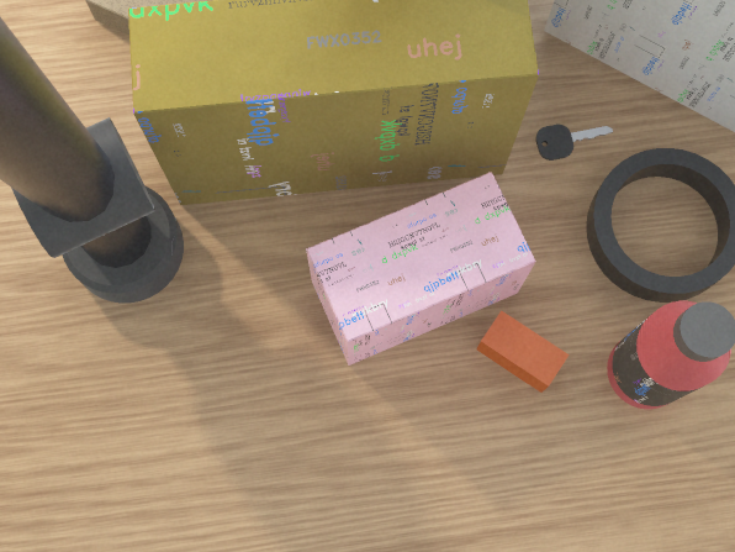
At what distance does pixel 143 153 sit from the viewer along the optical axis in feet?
2.368

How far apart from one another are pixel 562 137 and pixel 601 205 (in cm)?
6.2

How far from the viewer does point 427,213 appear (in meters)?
0.629

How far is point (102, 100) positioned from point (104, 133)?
0.575 feet

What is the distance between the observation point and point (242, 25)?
0.578m

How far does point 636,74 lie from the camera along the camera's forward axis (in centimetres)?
72.8

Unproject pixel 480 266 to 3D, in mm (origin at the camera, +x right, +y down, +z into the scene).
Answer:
(66, -6, 621)

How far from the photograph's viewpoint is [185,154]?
0.627 m

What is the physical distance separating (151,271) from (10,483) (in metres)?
0.161

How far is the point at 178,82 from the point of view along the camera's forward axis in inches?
22.40

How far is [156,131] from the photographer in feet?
1.936

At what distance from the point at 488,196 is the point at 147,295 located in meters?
0.230

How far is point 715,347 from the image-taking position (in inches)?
22.01

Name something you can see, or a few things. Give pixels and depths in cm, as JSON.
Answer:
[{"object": "block", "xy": [522, 352], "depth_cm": 66.0}, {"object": "bottle", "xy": [672, 353], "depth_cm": 57.9}, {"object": "box", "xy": [334, 87], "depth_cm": 56.9}]

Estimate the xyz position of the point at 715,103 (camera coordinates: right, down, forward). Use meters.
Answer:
(0.230, -0.114, 0.706)
